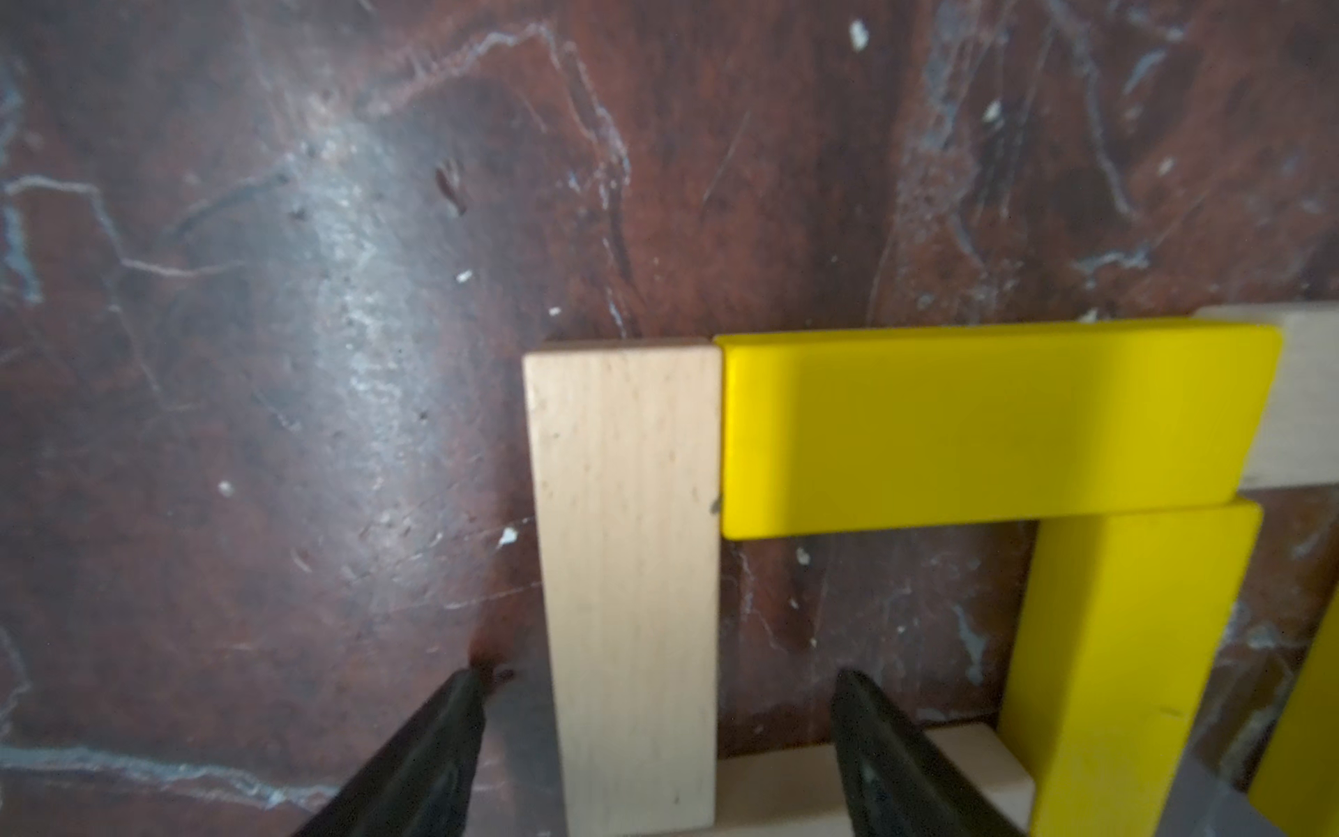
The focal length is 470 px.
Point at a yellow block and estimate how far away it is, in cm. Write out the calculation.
Position in the image: (886, 428)
Opposite edges: (995, 326), (1005, 519)
Span in pixels = sqrt((1005 - 995)**2 + (519 - 326)**2) = 193 px
Physical span ~ 3.1 cm
Distance = focal length * physical span / span in pixels = 470 * 3.1 / 193 = 7.5 cm
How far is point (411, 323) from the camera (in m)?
0.078
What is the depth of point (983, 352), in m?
0.072
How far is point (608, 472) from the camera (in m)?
0.074
